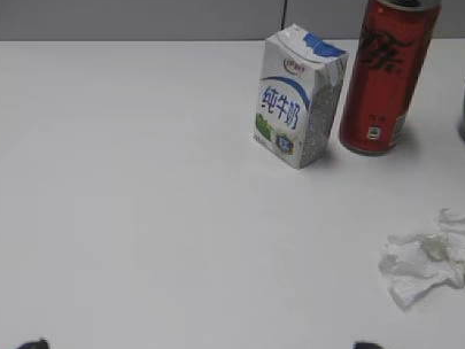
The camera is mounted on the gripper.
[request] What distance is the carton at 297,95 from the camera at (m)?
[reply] 0.481m
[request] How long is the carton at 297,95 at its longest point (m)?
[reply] 0.113m
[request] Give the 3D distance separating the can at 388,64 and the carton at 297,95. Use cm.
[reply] 7.6cm
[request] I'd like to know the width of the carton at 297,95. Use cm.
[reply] 7.1cm
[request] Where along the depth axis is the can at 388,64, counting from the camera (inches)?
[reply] 18.3in
